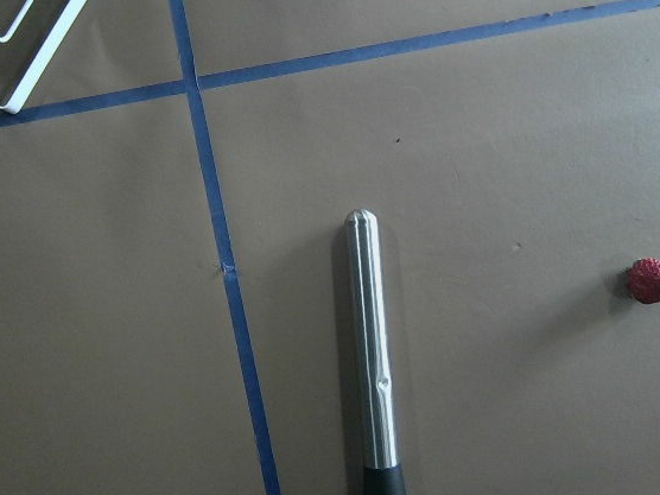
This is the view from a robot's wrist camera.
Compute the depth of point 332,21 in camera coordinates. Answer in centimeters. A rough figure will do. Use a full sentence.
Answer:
The distance between the lens and point 332,21 is 40 centimeters.
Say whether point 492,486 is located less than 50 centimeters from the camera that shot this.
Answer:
Yep.
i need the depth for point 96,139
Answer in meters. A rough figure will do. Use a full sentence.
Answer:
Relative to the camera, point 96,139 sits at a depth of 0.39 meters.
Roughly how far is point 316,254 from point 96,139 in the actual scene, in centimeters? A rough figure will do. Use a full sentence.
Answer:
The 3D distance between point 316,254 and point 96,139 comes to 17 centimeters.
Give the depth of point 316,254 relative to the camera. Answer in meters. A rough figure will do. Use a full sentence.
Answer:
The camera is separated from point 316,254 by 0.39 meters.
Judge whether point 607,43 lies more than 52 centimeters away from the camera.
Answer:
Nope.
